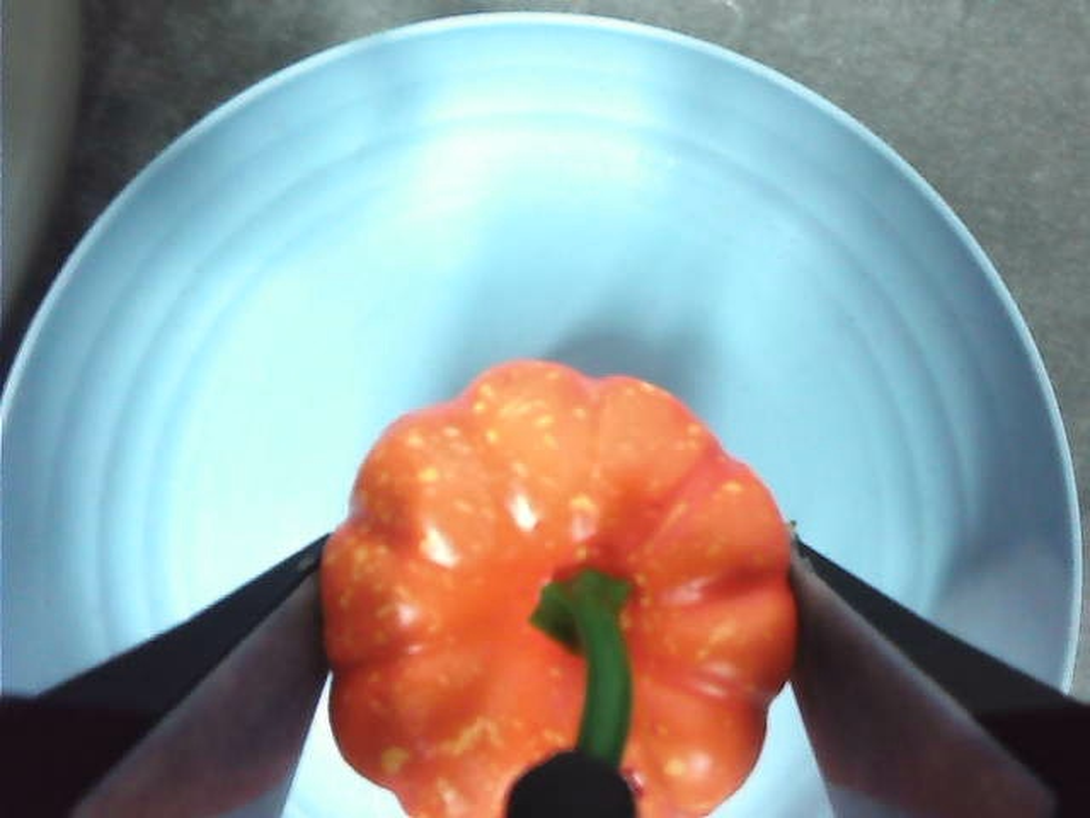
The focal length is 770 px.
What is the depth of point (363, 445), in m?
0.17
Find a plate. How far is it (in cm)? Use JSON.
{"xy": [440, 200], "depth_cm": 16.5}
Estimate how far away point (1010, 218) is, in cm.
17.2
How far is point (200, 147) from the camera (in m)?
0.15
